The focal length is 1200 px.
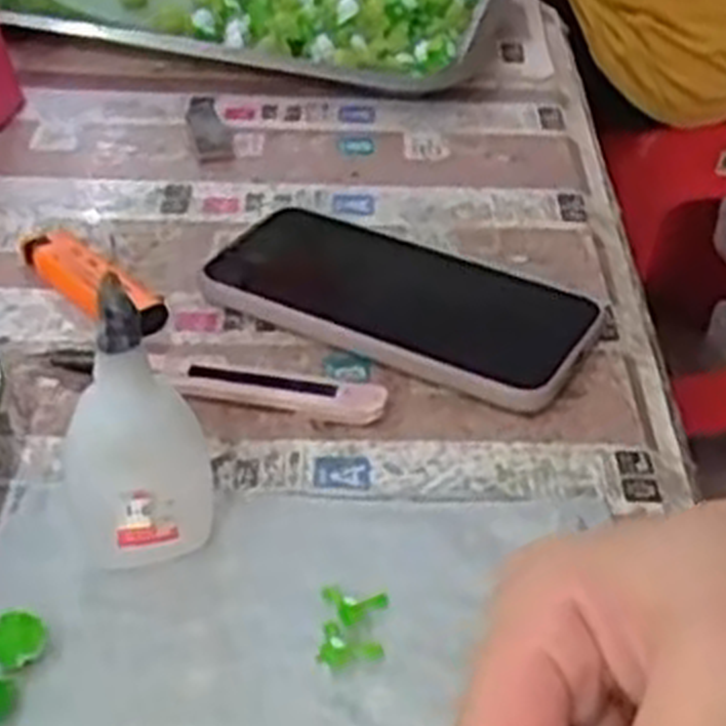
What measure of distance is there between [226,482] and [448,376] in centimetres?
9.5

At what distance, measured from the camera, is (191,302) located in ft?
1.707

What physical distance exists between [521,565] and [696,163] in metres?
1.210

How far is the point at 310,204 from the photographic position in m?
0.586

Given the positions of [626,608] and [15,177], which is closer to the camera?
[626,608]

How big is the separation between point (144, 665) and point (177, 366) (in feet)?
0.461

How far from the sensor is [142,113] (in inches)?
26.08

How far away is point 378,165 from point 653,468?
256mm

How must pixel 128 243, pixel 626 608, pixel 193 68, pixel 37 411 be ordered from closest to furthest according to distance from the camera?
1. pixel 626 608
2. pixel 37 411
3. pixel 128 243
4. pixel 193 68

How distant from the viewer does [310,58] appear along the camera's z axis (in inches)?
27.25

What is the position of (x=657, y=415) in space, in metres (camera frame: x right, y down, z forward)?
(0.116, 0.021, 0.470)

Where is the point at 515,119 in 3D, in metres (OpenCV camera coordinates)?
(0.084, -0.134, 0.664)

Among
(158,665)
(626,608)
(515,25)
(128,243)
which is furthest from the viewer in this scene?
(515,25)

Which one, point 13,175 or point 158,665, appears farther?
point 13,175

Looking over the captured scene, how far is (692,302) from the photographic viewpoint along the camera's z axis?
1.854 meters

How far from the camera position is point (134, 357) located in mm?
357

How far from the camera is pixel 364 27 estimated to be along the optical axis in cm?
70.1

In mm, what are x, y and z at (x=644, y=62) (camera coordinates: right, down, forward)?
(285, -304, 1216)

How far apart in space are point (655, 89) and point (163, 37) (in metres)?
0.684

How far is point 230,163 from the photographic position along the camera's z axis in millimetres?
618

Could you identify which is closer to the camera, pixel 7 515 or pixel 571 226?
pixel 7 515

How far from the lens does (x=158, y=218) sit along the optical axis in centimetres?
58.0

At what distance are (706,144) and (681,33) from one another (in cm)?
18.9
